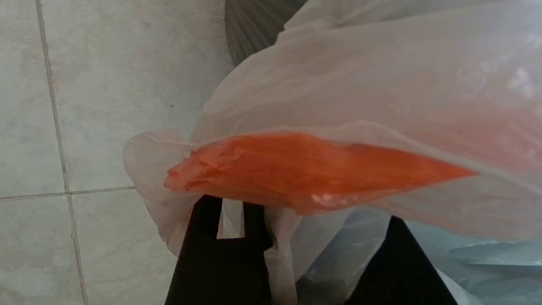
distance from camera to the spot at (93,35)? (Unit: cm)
~29 cm
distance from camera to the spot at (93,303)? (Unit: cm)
~39 cm
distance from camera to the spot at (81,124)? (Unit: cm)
~32 cm
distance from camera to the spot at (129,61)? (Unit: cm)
~31 cm
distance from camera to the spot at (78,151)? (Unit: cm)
~33 cm
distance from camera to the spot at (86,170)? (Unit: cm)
~34 cm
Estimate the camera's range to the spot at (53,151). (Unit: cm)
~32 cm
